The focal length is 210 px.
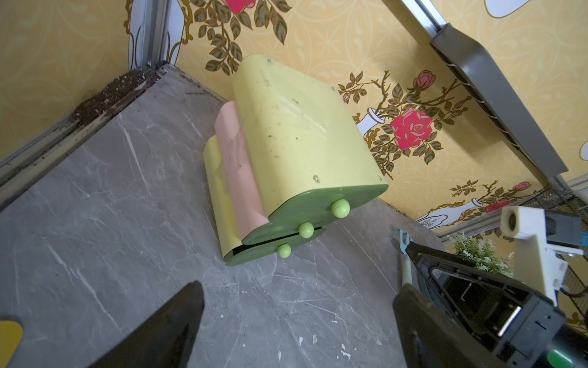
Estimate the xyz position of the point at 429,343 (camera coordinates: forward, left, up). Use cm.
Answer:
(7.3, -4.8, -5.5)

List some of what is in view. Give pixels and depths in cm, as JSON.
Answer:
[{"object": "cabinet", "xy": [295, 128], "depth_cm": 23.1}]

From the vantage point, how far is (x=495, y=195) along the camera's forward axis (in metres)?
0.729

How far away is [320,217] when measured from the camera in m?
0.312

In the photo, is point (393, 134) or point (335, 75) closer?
point (335, 75)

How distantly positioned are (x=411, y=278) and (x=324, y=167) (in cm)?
52.3

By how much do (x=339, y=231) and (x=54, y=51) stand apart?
59.0 centimetres

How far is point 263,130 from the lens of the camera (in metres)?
0.225

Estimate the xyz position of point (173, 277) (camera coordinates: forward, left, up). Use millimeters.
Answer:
(288, 171, -131)

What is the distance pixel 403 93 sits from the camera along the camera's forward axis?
0.519 meters

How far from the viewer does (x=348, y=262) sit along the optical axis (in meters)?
0.497

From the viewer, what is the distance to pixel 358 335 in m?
0.409

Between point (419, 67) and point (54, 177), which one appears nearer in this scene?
point (54, 177)

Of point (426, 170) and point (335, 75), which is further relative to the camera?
point (426, 170)

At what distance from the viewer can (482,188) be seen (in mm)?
714

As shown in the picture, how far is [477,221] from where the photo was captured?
815 mm

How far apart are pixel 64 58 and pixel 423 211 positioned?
1040 mm

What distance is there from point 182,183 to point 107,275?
0.156m
